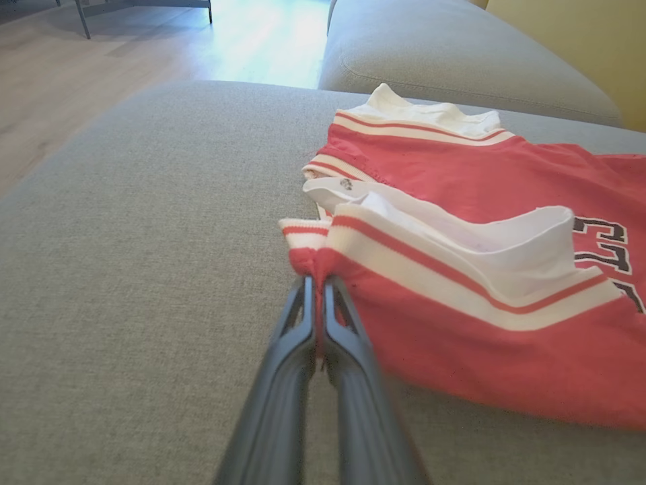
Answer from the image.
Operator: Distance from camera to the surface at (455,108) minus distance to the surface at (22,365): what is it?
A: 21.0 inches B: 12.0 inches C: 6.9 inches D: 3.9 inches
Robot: C
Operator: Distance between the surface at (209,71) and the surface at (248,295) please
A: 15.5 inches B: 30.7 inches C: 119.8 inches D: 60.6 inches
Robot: D
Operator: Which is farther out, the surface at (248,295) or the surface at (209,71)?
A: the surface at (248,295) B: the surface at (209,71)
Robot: B
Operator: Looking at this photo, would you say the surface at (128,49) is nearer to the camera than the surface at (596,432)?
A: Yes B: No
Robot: B
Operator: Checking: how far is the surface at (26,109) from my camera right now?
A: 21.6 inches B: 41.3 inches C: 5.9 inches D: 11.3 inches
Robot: B
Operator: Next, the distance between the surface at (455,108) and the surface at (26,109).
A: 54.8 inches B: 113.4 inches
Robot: A
